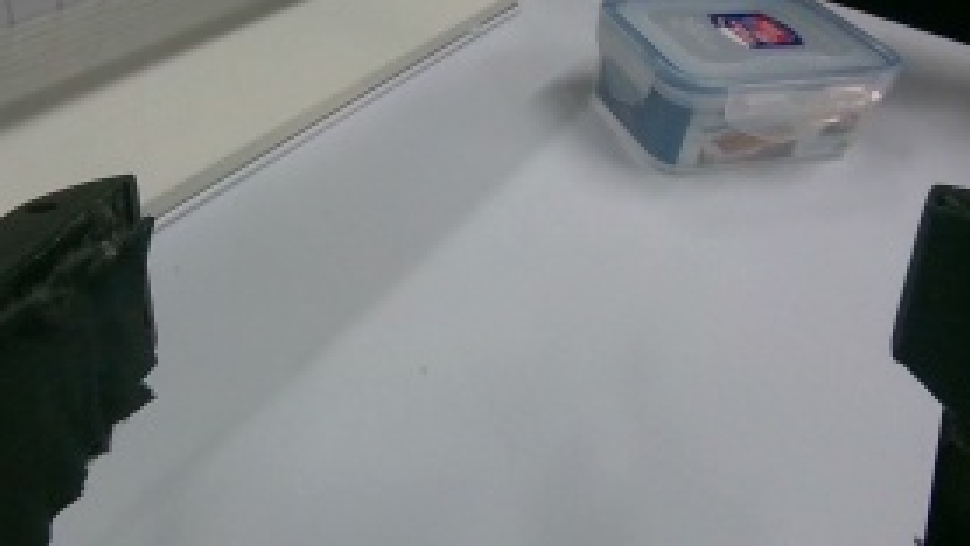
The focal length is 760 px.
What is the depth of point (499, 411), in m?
0.231
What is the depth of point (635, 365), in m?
0.251
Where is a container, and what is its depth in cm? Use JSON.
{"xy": [740, 78], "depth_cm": 31.7}
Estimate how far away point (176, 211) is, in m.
0.286
